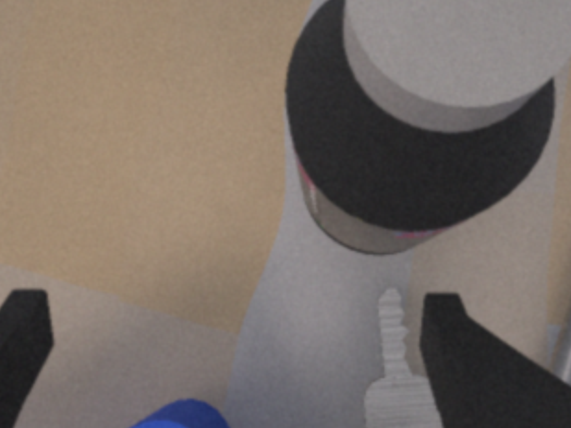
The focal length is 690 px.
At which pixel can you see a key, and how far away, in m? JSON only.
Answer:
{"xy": [400, 393], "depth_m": 0.213}

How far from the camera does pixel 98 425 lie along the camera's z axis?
220mm

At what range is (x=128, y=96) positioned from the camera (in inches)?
9.12

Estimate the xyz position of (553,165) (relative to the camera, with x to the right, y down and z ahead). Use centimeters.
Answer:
(8.7, -1.6, 22.1)

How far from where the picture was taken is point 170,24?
234mm

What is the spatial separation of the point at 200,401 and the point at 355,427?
0.05 metres

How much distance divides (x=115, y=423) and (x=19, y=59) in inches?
4.92

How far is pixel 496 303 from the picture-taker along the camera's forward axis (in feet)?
0.71

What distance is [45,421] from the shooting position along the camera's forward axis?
22.1 centimetres

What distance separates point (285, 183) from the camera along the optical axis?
22.5cm

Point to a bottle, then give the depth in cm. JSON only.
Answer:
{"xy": [435, 59], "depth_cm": 8.3}

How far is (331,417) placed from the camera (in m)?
0.22

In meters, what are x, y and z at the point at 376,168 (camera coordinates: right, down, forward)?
(0.015, -0.007, 0.112)

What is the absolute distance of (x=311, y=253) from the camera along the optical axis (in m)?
0.22
